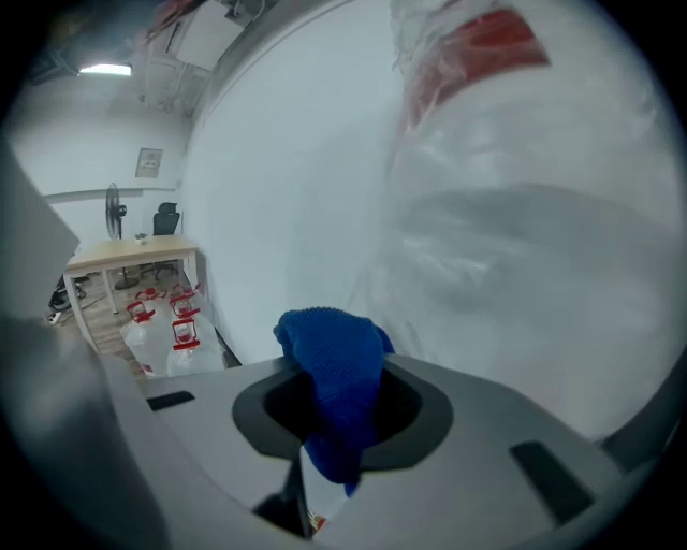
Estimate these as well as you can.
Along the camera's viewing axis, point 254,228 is 0.517 meters out.
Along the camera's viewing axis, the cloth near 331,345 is 0.077 meters out.
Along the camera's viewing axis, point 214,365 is 0.536 meters out.
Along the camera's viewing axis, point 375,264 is 0.294 meters out.
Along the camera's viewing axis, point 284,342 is 0.089 meters out.
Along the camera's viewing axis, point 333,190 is 0.325 meters out.
